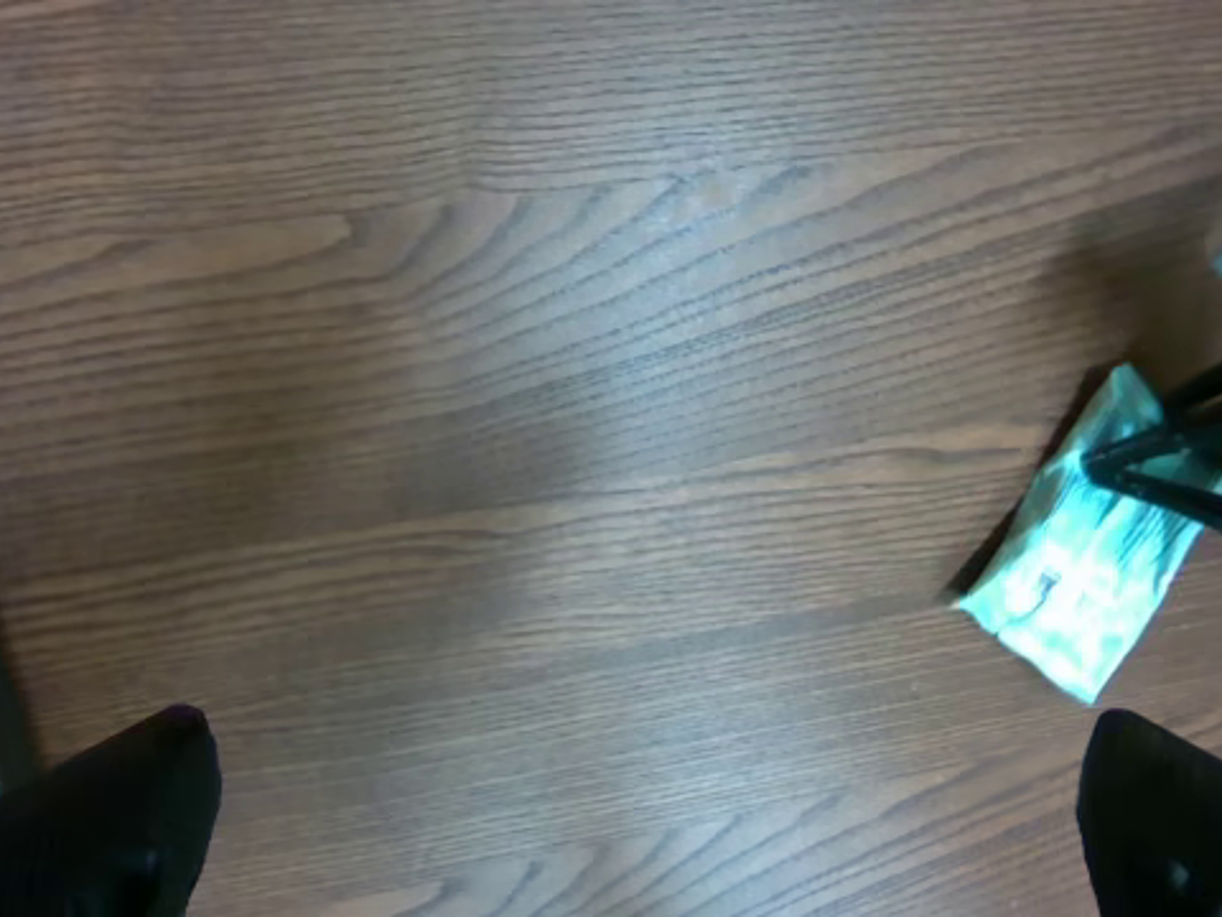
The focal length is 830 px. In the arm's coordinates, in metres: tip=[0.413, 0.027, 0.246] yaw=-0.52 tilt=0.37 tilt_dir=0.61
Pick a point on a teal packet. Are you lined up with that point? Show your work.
Teal packet: pixel (1067, 594)
Where the gripper would land: (534, 467)
Gap right in the picture ≈ 0.239 m
Gap up in the picture ≈ -0.058 m
Picture right, in the arm's axes = (cos(yaw), sin(yaw)) = (cos(-0.52), sin(-0.52)) = (0.868, -0.497)
Picture up, in the arm's axes = (-sin(yaw), cos(yaw)) = (0.497, 0.868)
Move = gap right · picture right + gap up · picture up = 0.239 · (0.868, -0.497) + (-0.058) · (0.497, 0.868) = (0.179, -0.169) m
Goal = tip + move = (0.413, 0.027) + (0.179, -0.169) = (0.592, -0.142) m
Distance to move = √(0.179² + (-0.169)²) = 0.246 m
Lined up (within 0.02 m)? 0.246 ≥ 0.02, so no
